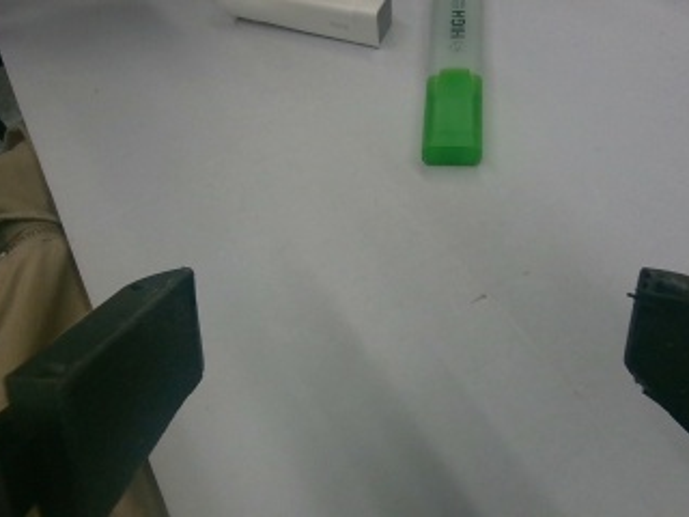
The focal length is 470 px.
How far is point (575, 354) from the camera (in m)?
0.151
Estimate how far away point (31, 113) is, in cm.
24.1
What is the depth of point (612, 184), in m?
0.179
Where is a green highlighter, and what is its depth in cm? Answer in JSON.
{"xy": [453, 119], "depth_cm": 18.7}
